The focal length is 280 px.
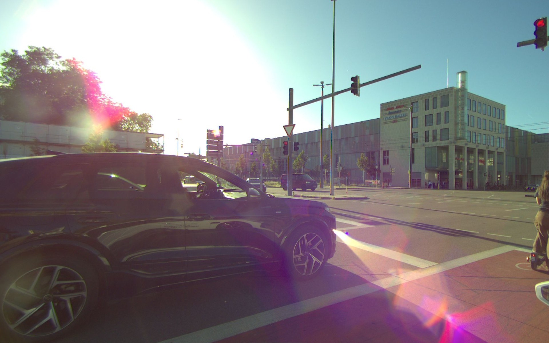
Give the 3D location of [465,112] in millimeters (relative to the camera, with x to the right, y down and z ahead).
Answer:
(42723, -13323, 63703)

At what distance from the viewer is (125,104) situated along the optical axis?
65.3 metres

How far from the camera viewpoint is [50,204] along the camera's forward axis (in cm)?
259

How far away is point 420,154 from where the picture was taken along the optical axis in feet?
214

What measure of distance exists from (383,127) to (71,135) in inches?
2606

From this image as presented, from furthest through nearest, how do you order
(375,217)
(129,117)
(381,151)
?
(381,151) > (129,117) > (375,217)

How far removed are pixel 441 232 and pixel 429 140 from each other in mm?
64462

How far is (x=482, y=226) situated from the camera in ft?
27.1

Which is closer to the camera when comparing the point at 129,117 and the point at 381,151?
the point at 129,117

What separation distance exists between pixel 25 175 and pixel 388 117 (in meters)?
77.2

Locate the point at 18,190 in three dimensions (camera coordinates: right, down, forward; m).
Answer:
(-2.27, 0.14, 2.47)

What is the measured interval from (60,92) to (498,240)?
56.7 metres

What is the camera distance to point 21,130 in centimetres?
3736

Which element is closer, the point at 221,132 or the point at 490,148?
the point at 221,132

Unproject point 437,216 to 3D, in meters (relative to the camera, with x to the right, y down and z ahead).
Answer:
(5.79, 1.49, 10.12)

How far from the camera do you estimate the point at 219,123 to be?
109ft

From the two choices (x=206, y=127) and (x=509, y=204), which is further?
(x=206, y=127)

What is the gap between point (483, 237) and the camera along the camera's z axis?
6705mm

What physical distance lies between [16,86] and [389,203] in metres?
56.4

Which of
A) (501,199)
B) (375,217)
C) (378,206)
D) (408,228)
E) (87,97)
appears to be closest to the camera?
(408,228)

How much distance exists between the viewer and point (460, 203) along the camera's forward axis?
1547 cm

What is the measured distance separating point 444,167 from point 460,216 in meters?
66.4

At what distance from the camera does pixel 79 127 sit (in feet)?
135
